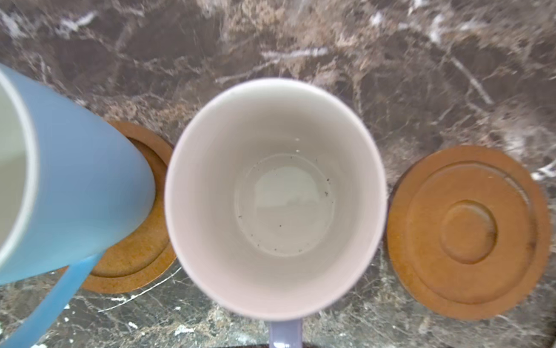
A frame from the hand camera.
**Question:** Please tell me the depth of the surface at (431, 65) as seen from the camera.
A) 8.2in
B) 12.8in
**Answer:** A

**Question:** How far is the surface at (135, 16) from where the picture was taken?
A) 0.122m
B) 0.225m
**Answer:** B

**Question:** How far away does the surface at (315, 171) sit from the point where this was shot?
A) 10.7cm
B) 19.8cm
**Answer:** B

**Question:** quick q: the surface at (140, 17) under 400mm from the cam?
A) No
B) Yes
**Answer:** B

